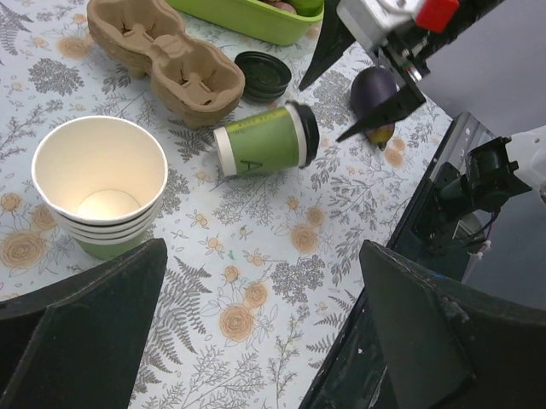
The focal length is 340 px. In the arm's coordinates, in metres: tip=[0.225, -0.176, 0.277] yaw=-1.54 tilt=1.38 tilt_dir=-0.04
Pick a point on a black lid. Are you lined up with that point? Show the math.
Black lid: pixel (305, 114)
Going straight down, the gripper lands at: (181, 328)
Offset right in the picture ≈ 0.103 m
Offset up in the picture ≈ 0.241 m
Picture right, in the arm's axes = (cos(yaw), sin(yaw)) = (cos(-1.54), sin(-1.54)) = (0.031, -1.000)
Picture up, in the arm's axes = (-sin(yaw), cos(yaw)) = (1.000, 0.031)
Move = offset right × picture right + offset up × picture up = 0.103 × (0.031, -1.000) + 0.241 × (1.000, 0.031) = (0.244, -0.096) m
Goal = tip + move = (0.225, -0.176) + (0.244, -0.096) = (0.469, -0.272) m
Length of the move = √(0.244² + (-0.096)²) = 0.262 m
Lined up (within 0.02 m)? 0.262 ≥ 0.02, so no
